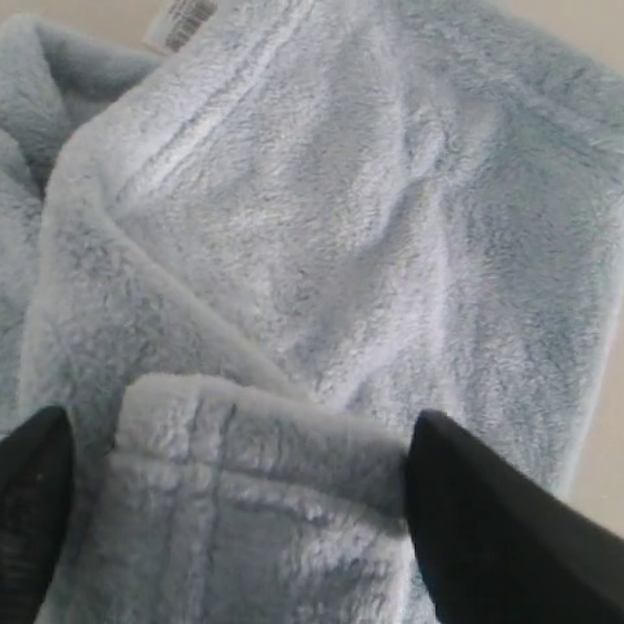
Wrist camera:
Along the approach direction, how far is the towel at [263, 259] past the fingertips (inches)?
3.4 inches
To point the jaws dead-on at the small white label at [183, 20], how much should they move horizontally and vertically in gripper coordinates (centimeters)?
Left by 1.9 centimeters and up by 7.9 centimeters
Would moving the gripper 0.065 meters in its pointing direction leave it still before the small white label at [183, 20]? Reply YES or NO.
YES
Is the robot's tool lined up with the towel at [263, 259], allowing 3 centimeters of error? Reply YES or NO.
YES
